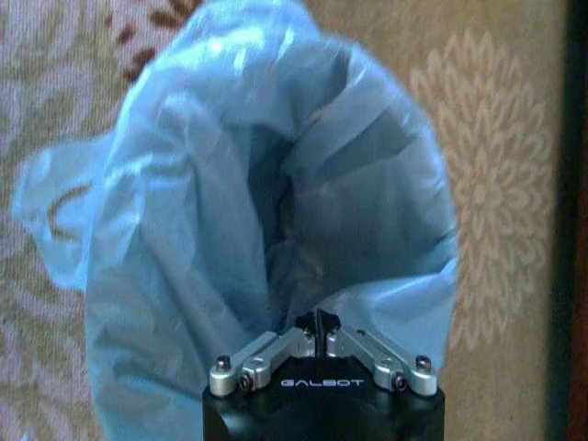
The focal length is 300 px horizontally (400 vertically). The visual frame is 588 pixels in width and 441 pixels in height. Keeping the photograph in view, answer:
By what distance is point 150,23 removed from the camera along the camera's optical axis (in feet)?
1.166

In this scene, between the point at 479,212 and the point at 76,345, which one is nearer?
the point at 76,345

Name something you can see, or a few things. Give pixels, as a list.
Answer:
- garbage bag (211,229)

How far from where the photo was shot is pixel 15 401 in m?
0.327

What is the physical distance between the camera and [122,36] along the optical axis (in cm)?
34.6

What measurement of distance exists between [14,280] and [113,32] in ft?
0.762

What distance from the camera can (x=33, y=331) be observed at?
33.0 cm

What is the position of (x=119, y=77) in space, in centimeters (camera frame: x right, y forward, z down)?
(-20.7, 34.7, -13.1)

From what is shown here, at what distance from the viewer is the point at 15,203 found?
31.7 cm

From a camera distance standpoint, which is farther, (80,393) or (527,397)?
(527,397)

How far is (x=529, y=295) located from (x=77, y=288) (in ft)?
2.615

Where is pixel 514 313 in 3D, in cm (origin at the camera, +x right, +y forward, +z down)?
(45.0, 61.4, 13.5)

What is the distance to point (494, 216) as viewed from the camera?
58.1 centimetres

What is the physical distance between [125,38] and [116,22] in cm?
1.5

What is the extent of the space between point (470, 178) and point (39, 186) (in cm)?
64.7

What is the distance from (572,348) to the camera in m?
0.553

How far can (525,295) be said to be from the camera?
0.621 m

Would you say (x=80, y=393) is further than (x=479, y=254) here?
No
